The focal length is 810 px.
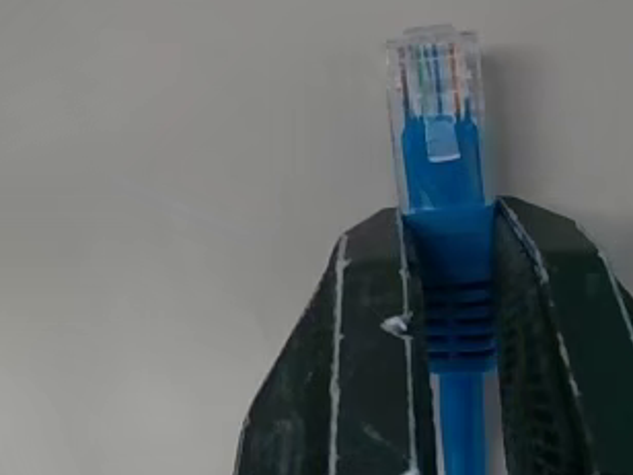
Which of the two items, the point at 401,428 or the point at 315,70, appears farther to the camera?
the point at 315,70

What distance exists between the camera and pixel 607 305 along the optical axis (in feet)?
0.234

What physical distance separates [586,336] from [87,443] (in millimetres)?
71

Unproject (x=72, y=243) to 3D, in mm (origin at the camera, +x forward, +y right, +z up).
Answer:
(110, -32, -1)

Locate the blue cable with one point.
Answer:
(442, 194)

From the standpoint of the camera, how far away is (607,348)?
0.222 ft

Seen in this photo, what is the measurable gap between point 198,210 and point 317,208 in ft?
0.051

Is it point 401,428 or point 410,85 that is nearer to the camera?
point 401,428

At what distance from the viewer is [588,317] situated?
0.230 feet

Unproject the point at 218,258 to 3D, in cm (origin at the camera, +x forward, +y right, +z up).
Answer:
(10.8, -1.3, -0.2)

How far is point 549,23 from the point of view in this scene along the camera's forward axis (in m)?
0.100

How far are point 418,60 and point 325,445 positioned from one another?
0.167ft

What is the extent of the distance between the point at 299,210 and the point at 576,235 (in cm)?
3.8

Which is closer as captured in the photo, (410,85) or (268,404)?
(268,404)

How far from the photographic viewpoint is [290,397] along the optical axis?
0.068m

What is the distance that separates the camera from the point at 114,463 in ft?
0.366

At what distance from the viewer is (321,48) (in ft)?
0.341

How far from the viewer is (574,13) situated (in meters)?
0.099
